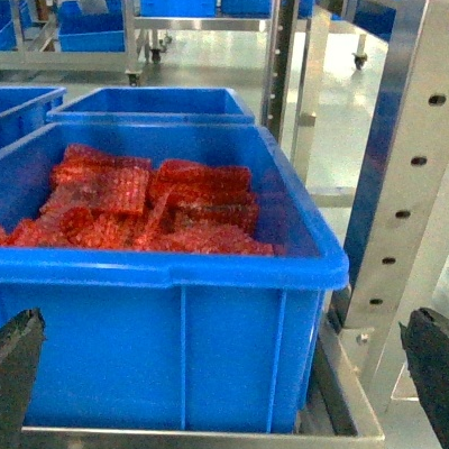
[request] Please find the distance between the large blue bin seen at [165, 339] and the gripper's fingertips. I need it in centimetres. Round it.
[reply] 22 centimetres
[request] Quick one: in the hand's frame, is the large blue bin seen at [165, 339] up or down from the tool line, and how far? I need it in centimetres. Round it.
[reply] down by 16 centimetres
